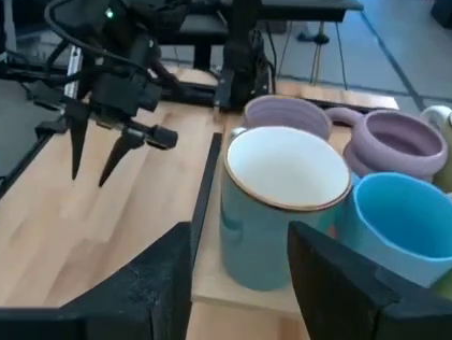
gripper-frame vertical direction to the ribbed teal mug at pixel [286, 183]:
Down.
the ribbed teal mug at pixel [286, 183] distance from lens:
24.5 cm.
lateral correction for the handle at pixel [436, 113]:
Right.
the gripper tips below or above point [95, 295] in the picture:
Above.
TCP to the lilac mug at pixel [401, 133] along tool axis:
24.7 cm.
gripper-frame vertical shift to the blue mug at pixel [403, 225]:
9.7 cm down.
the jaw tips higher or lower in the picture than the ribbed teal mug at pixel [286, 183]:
Lower.
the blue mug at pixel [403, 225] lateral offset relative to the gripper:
16.2 cm to the right.
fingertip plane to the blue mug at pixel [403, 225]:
18.0 cm.
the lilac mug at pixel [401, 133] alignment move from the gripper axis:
18.1 cm to the right / 3.0 cm down.
